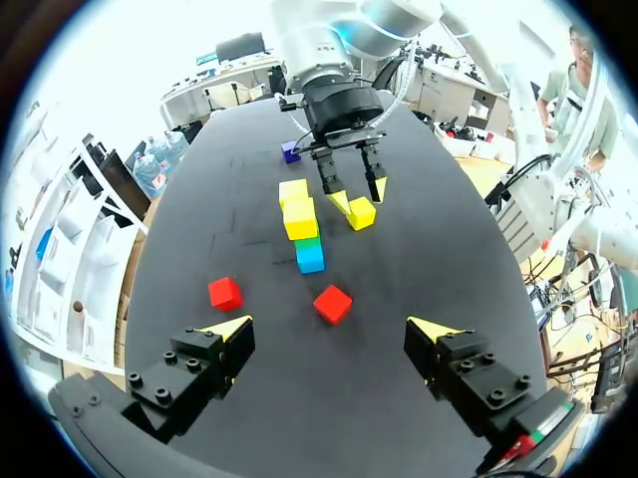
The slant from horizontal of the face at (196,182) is 0°.
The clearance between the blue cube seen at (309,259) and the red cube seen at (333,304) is 1.3 inches.
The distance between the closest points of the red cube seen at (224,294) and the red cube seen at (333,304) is 3.7 inches.
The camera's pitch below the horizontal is 57°.
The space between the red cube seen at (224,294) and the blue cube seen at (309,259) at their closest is 3.2 inches.
